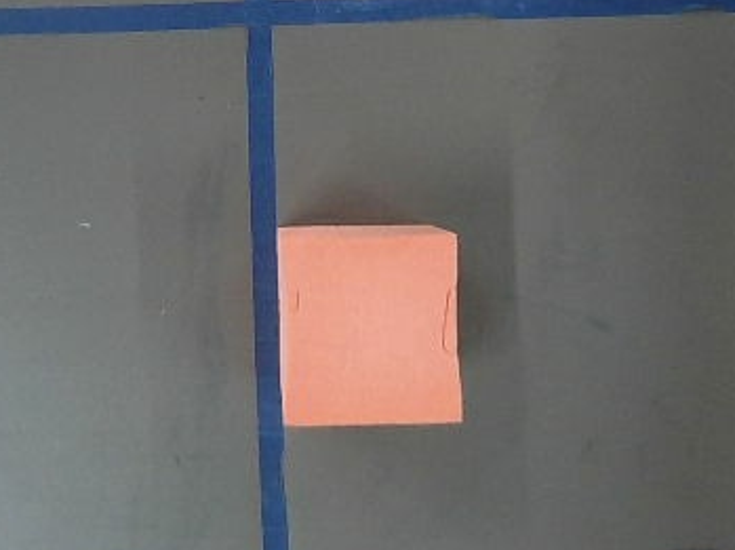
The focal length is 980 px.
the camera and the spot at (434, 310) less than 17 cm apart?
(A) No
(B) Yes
(A) No
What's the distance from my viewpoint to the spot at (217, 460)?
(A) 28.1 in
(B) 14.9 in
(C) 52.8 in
(B) 14.9 in
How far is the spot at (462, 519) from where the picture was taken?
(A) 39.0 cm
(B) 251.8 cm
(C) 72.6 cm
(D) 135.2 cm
(A) 39.0 cm
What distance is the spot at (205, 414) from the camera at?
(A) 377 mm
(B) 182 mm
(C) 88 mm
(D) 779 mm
(A) 377 mm
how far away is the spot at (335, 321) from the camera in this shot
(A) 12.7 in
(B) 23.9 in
(A) 12.7 in
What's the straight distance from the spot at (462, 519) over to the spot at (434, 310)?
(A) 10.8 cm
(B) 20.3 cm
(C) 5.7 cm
(A) 10.8 cm
